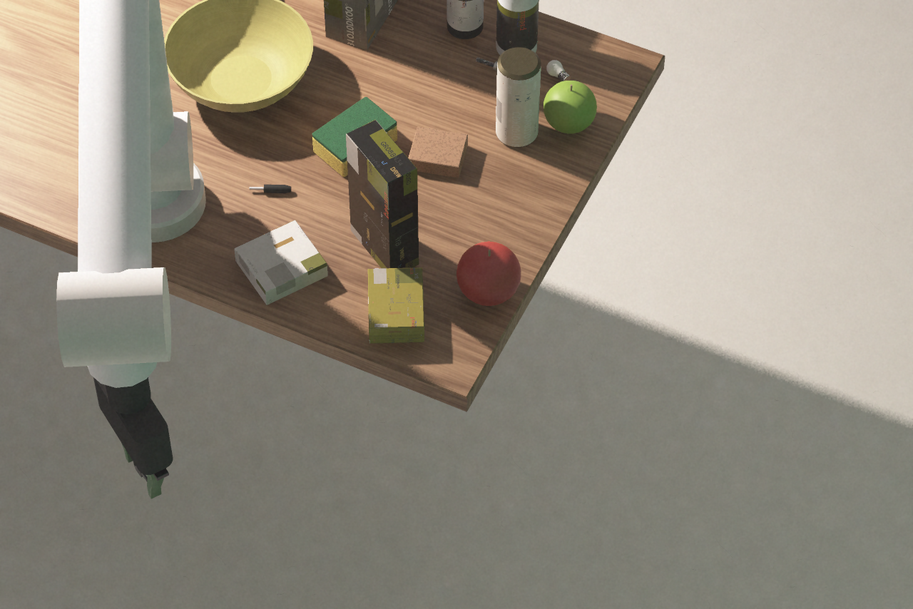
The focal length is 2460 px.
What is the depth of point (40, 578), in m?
3.598
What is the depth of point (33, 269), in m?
3.936
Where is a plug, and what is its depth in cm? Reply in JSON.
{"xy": [273, 188], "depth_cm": 302.1}
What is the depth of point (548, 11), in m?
4.273
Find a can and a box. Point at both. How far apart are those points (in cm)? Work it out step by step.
Can: pixel (518, 97), depth ≈ 299.3 cm
Box: pixel (396, 305), depth ≈ 288.8 cm
Offset across the image ≈ 29.2 cm
Depth offset = 299.3 - 288.8 = 10.5 cm
Total distance = √(offset across the image² + depth offset²) = √(29.2² + 10.5²) = 31.0 cm
